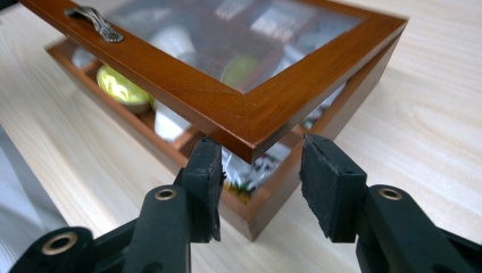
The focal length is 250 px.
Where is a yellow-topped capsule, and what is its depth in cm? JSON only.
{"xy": [116, 85], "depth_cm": 20.6}
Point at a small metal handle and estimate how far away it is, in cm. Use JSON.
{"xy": [93, 22], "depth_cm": 18.5}
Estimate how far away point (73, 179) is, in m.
0.210
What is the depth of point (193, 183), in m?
0.071
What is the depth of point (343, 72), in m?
0.137
